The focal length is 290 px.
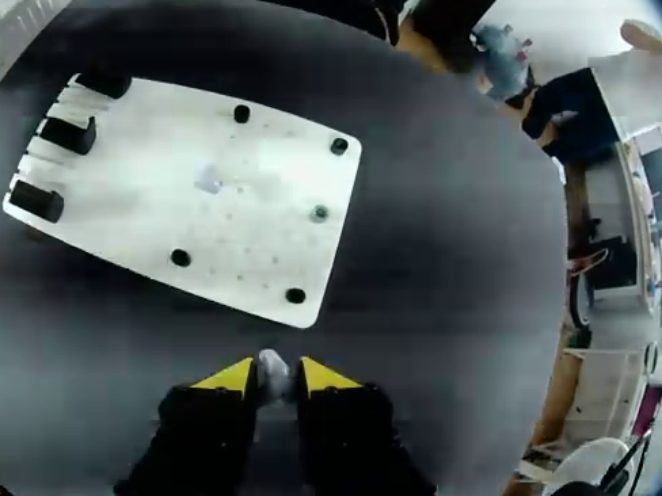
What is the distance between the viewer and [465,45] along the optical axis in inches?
53.39

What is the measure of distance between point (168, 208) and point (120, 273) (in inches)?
2.36

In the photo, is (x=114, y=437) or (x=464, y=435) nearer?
(x=114, y=437)

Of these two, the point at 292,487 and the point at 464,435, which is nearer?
the point at 292,487

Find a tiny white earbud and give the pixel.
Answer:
(273,370)

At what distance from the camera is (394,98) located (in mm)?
266

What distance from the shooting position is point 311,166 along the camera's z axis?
0.706 ft

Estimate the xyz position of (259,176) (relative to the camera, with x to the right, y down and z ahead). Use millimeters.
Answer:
(-51, -52, 201)

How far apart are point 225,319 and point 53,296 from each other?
145 mm

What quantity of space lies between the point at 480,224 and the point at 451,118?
0.125 metres

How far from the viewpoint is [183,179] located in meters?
0.183

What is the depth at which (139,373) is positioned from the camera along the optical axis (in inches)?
6.14

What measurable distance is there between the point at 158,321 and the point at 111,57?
27.6 cm

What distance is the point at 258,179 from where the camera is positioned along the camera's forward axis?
0.200m

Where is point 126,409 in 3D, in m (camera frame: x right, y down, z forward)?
(-0.146, 0.121, 0.147)

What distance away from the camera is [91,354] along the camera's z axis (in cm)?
14.5

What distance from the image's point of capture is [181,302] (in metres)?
0.175

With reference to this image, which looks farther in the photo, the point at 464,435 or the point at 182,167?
the point at 464,435
